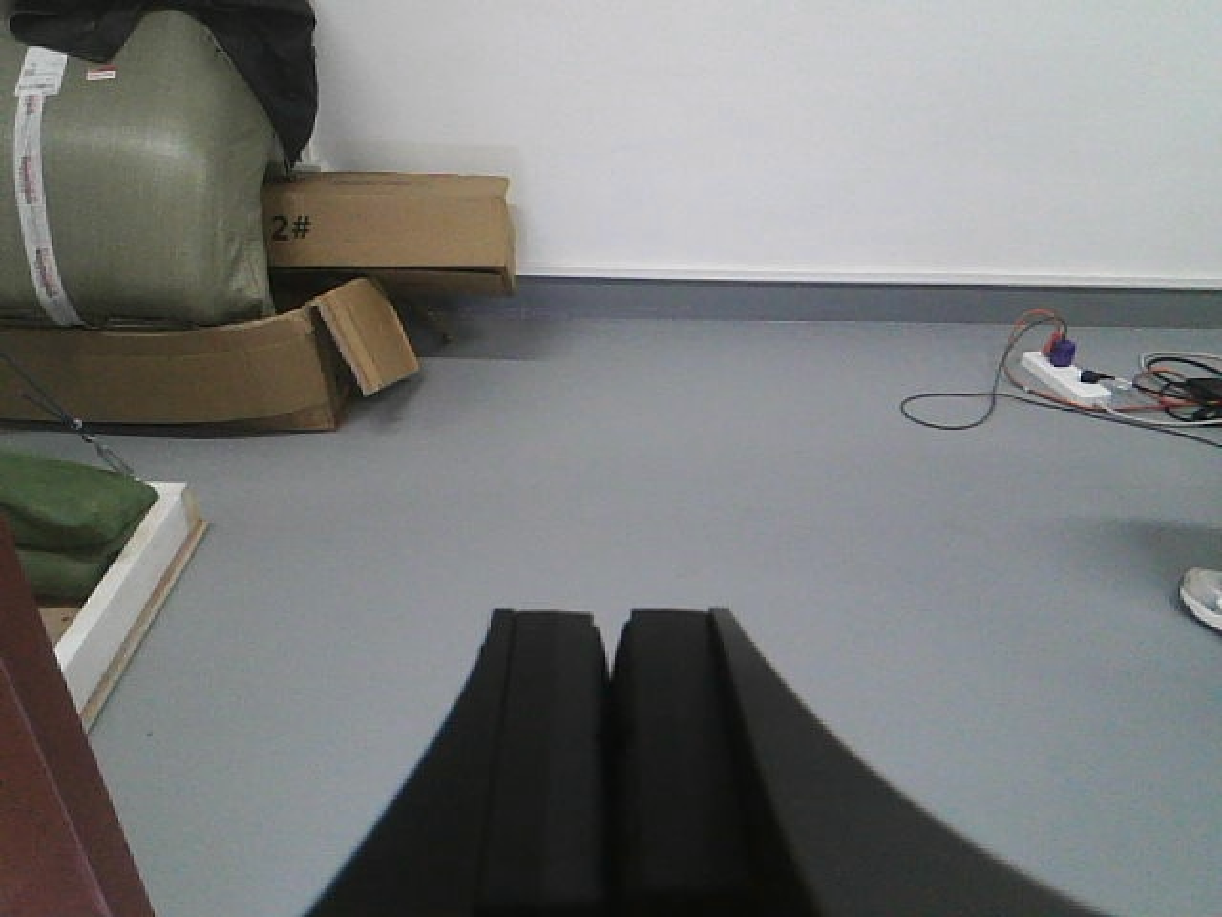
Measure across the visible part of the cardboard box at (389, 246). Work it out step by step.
Actual span ≈ 26.1 cm
Edges: (389, 174), (389, 293)
Span in pixels = 293 − 174 = 119 px
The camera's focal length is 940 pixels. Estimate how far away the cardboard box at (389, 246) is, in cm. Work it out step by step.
Depth = focal length × actual span ÷ span in pixels = 940 × 26.1 ÷ 119 = 206.2 cm
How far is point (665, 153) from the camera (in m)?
2.148
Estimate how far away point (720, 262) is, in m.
2.303
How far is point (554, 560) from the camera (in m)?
1.564
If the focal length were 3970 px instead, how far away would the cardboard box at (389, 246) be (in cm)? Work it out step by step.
Depth = focal length × actual span ÷ span in pixels = 3970 × 26.1 ÷ 119 = 870.7 cm
